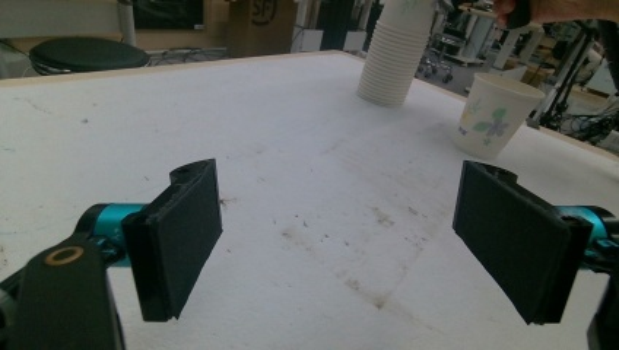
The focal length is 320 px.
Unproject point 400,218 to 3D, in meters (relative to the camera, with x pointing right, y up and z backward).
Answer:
(0.069, -0.033, -0.241)

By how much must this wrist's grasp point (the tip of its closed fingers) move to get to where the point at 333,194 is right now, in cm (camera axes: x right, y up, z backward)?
(0.9, -0.8, -13.7)

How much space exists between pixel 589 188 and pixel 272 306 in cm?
39.6

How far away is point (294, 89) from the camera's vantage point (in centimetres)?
43.1

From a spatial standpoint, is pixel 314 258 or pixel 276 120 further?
pixel 276 120

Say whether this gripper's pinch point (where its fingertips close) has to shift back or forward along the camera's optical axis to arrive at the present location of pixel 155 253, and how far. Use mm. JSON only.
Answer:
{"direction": "back", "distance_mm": 47}

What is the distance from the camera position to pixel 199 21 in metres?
2.642

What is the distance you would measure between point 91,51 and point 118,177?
1.026 m

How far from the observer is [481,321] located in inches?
6.97

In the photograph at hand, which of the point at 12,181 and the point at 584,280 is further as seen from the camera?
the point at 584,280

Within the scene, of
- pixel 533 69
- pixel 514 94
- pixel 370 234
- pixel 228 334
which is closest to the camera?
pixel 228 334

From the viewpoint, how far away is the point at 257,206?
0.221m

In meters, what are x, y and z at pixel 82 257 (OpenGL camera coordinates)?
(-0.043, -0.016, -0.059)

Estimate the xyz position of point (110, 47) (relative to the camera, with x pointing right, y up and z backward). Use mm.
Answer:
(-671, 429, -1056)

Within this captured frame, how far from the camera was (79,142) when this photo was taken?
0.243 m

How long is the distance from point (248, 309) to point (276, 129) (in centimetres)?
20.4

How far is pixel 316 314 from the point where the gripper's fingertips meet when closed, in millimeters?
80

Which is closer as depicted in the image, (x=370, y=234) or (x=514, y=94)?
(x=370, y=234)

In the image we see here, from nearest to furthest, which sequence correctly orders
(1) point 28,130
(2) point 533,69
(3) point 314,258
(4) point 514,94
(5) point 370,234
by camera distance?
(3) point 314,258 → (5) point 370,234 → (1) point 28,130 → (4) point 514,94 → (2) point 533,69

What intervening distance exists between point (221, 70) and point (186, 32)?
2510 mm

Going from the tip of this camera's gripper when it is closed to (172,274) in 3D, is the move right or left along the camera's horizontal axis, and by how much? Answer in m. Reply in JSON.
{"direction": "left", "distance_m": 0.041}

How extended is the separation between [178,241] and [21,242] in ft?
0.485

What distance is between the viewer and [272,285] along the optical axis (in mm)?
171

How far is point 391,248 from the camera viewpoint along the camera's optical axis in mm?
212

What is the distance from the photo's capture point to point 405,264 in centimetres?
20.2

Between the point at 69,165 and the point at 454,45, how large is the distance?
4223 millimetres

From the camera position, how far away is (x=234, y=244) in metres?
0.189
